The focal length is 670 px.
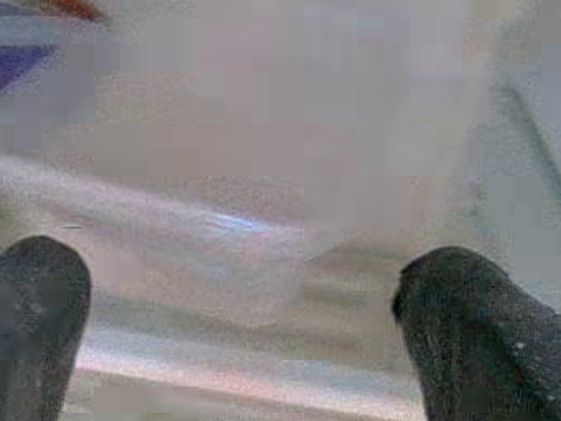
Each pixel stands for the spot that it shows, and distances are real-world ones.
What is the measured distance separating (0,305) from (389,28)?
0.323 meters

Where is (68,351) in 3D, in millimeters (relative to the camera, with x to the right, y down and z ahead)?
(-27, 18, 83)

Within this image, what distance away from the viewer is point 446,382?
0.088 metres

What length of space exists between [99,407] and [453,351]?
270 mm

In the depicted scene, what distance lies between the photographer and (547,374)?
0.227 feet

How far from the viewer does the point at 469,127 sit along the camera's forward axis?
15.52 inches

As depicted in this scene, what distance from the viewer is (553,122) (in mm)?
297

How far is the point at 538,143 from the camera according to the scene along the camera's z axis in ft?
1.017

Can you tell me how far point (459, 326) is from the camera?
0.276ft

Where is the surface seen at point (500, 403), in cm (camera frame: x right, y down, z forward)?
(2.3, 2.1, 7.3)

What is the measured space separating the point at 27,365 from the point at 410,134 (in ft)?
1.153

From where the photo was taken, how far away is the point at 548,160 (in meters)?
0.295

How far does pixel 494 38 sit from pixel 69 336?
0.326 m

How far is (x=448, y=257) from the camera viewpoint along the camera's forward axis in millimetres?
95

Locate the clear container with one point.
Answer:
[216, 122]
